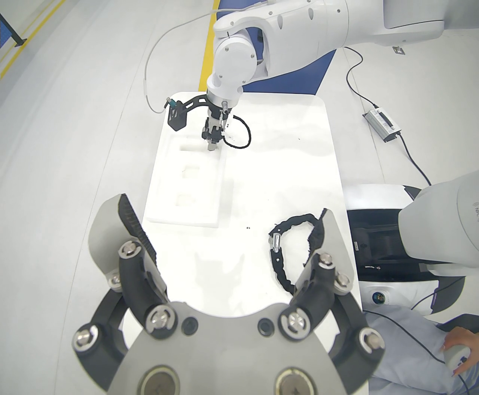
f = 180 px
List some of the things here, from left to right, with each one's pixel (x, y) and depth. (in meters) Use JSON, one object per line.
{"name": "white foam tray", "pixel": [186, 181], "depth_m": 0.526}
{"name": "silver power adapter", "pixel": [387, 129], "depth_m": 1.287}

